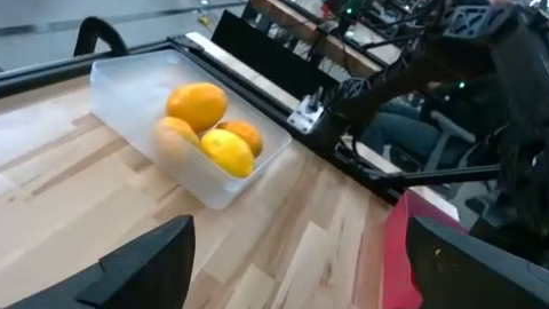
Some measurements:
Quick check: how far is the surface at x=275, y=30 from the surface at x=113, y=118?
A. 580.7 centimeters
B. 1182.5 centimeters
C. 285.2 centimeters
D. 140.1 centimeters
D. 140.1 centimeters
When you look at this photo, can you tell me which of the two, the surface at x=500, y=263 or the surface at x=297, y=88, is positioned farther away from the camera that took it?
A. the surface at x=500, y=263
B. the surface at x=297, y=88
B. the surface at x=297, y=88
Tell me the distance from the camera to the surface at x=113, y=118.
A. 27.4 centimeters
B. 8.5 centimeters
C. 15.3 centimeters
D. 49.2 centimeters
D. 49.2 centimeters
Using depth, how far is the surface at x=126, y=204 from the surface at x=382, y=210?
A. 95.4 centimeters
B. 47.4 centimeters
B. 47.4 centimeters
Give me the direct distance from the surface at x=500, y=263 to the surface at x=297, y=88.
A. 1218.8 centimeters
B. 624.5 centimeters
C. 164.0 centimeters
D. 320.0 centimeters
C. 164.0 centimeters
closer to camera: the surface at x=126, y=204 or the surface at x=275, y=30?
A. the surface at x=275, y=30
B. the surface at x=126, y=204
B. the surface at x=126, y=204
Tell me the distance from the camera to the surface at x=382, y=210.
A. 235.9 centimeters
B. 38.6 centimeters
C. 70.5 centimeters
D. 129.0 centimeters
C. 70.5 centimeters
